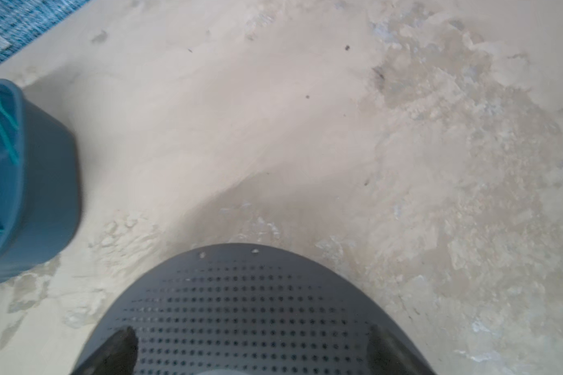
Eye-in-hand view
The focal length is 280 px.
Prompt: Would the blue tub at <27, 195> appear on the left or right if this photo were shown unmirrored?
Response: Left.

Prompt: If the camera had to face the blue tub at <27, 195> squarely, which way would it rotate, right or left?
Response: Left.

